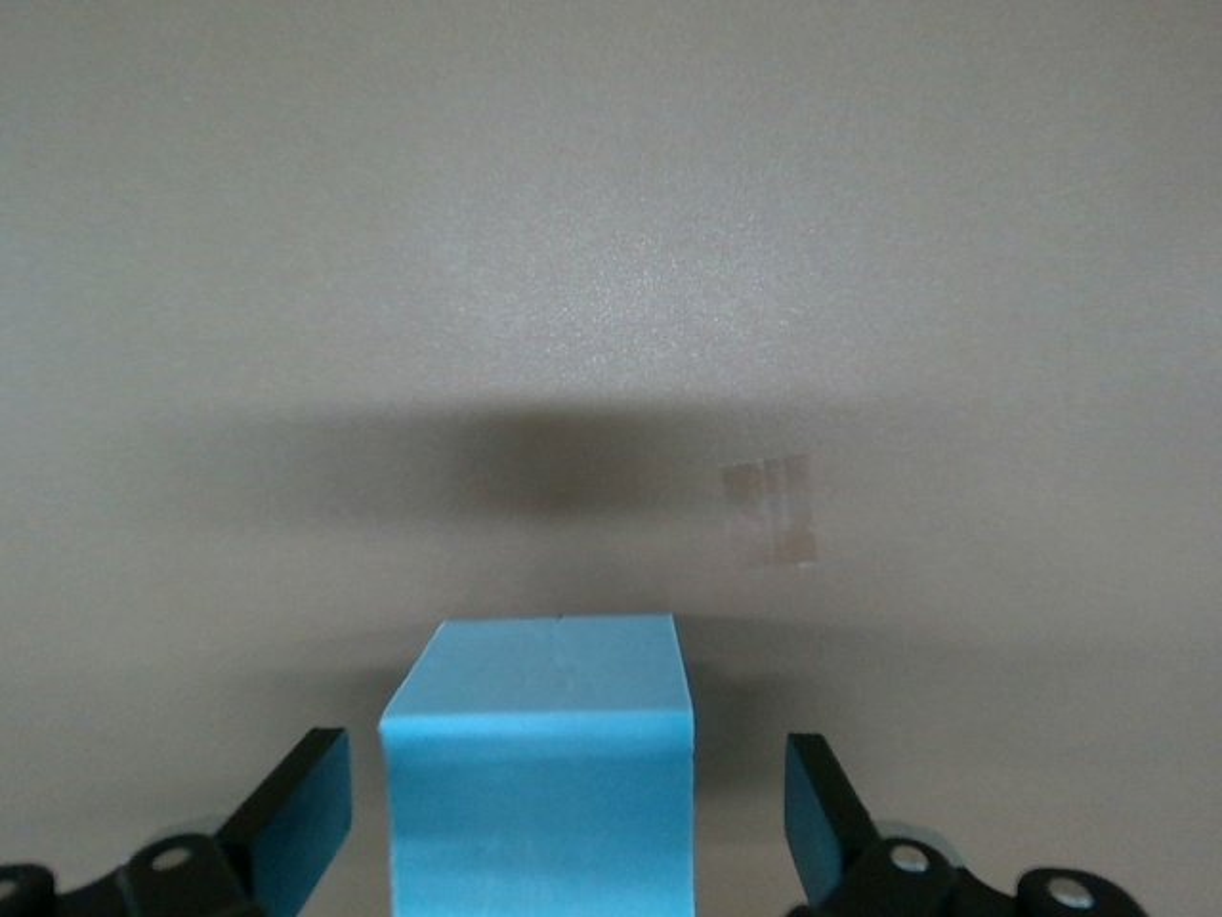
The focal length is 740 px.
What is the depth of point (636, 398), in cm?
18.6
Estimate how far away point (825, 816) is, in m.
0.119
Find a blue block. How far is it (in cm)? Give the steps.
Pixel: (537, 736)
Opposite edges: (388, 768), (692, 765)
Span in pixels = √((692 − 388)² + (768 − 765)²) = 304 px
True span ≈ 5.7 cm
Depth = focal length × true span / span in pixels = 740 × 5.7 / 304 = 13.9 cm
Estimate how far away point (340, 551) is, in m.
0.192
